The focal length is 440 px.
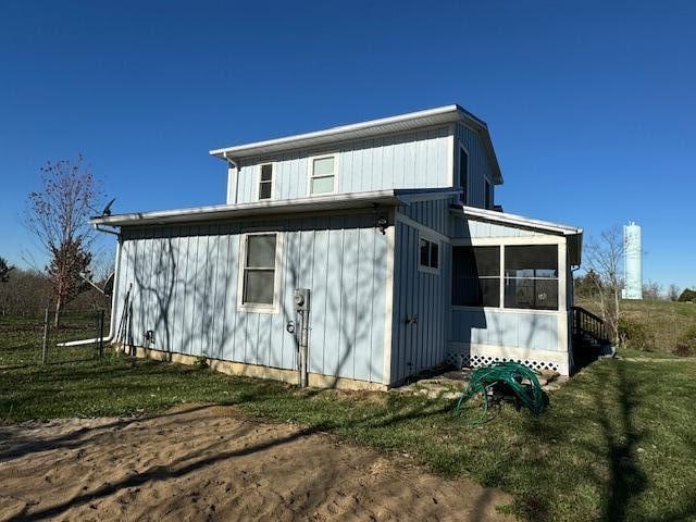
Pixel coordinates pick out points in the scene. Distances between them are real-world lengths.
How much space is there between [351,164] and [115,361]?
23.9 feet

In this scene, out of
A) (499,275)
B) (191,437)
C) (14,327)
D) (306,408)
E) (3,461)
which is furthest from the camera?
(14,327)

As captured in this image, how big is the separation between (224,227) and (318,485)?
6037 millimetres

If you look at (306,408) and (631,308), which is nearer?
(306,408)

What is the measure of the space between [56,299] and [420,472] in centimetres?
1714

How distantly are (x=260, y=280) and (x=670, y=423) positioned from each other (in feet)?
21.7

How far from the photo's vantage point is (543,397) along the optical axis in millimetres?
6254

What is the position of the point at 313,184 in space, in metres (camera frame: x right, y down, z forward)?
(-0.97, -2.18, 12.38)

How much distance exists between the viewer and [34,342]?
11.6 m

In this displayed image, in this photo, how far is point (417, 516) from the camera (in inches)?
125

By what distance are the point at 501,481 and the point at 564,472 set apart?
0.71 meters

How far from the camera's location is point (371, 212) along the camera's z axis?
6.95 metres

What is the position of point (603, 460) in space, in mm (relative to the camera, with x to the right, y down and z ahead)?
(2574, 2014, 4398)

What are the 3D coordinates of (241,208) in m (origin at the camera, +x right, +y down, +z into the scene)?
(-1.88, -0.94, 7.74)

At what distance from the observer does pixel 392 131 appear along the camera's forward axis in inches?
435

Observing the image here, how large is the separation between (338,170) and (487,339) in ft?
19.5

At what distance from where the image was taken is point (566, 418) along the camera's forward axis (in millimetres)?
5777

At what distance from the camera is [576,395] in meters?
7.08

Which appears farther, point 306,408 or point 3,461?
point 306,408

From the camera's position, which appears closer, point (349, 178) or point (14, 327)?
point (349, 178)

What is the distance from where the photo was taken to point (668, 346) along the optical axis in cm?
1752

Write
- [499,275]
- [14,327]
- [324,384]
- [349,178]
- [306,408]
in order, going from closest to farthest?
[306,408], [324,384], [499,275], [349,178], [14,327]

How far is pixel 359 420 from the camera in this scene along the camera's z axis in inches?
214
